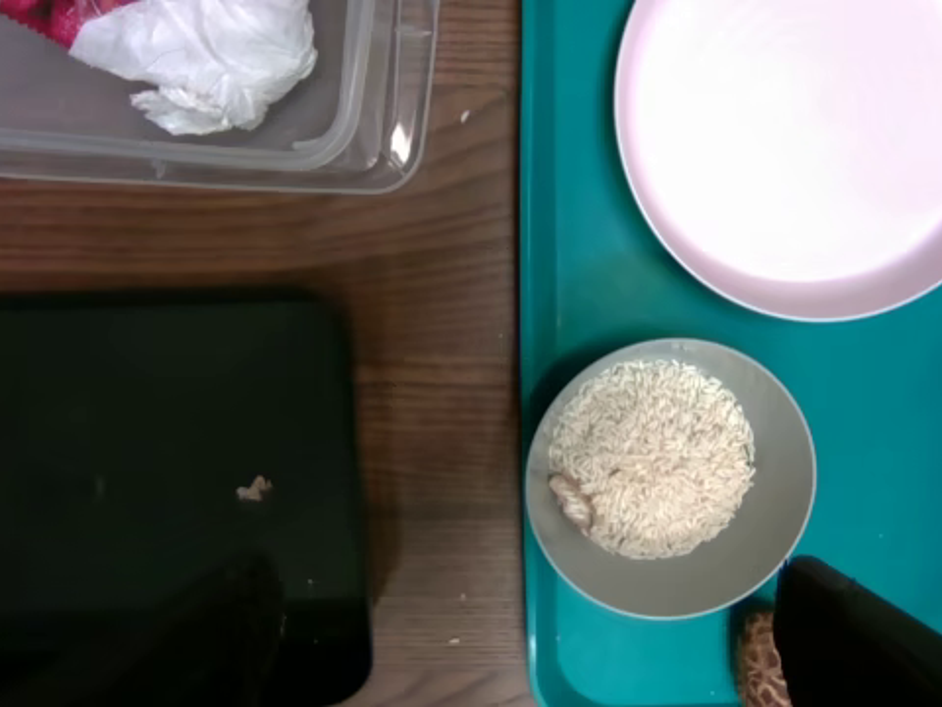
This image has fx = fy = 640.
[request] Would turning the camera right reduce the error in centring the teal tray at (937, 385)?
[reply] yes
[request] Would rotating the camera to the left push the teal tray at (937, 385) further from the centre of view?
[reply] yes
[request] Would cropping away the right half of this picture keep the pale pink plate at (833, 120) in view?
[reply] no
